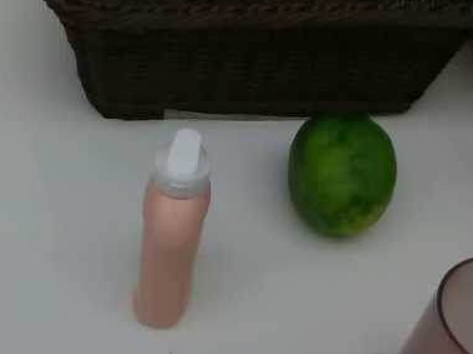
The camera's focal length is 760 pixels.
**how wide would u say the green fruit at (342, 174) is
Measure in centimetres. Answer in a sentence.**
The estimated width of the green fruit at (342, 174) is 6.2 centimetres.

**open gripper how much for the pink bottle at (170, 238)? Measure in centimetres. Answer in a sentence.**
The real width of the pink bottle at (170, 238) is roughly 2.9 centimetres.

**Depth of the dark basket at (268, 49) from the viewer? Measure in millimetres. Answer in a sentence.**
From where the picture was taken, the dark basket at (268, 49) is about 480 millimetres away.

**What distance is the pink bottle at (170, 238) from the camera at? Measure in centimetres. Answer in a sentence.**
The camera is separated from the pink bottle at (170, 238) by 36.8 centimetres.

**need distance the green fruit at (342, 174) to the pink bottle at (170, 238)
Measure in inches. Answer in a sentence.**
Measured in 3D, the distance from the green fruit at (342, 174) to the pink bottle at (170, 238) is 5.3 inches.

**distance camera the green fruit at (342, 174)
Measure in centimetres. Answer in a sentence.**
The green fruit at (342, 174) has a depth from the camera of 44.2 centimetres.

